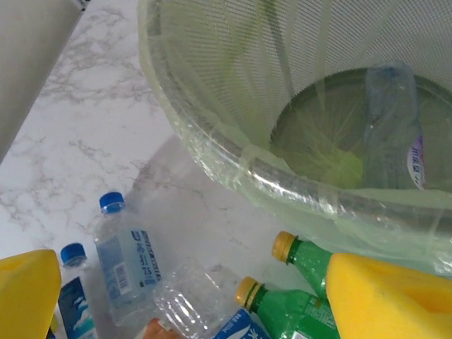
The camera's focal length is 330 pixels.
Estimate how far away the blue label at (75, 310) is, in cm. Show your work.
Real size ≈ 3.3 cm
Opposite edges: (61, 315), (88, 307)
Apparent size = √((88 - 61)² + (315 - 307)²) = 28 px
Distance from the camera = focal length × real size / apparent size = 330 × 3.3 / 28 = 38.9 cm
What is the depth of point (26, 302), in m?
0.076
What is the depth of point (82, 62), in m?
0.641
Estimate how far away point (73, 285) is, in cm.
38.7
